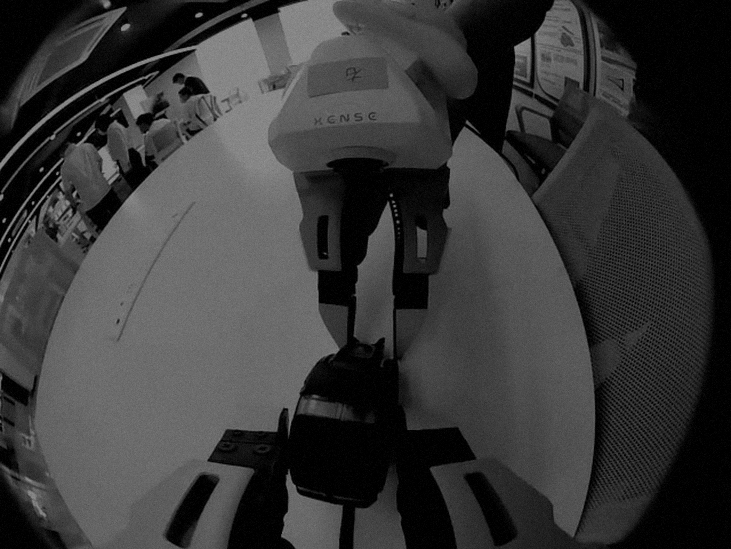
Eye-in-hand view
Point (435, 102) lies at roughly 6.8 centimetres from the camera.
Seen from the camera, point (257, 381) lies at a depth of 18.3 centimetres.
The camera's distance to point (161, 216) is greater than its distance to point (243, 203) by 7.8 centimetres.
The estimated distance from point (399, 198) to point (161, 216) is 56.8 centimetres.
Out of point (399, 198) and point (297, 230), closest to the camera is point (399, 198).
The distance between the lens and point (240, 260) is 26.7 centimetres.
